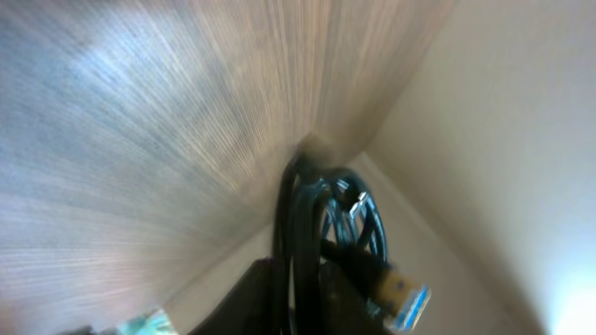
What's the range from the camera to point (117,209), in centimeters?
25.4 cm
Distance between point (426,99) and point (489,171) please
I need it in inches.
7.2 in
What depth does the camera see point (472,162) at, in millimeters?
595 mm
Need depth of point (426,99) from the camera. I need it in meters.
0.586 m
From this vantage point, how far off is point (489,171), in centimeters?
57.1 cm
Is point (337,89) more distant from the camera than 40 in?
No
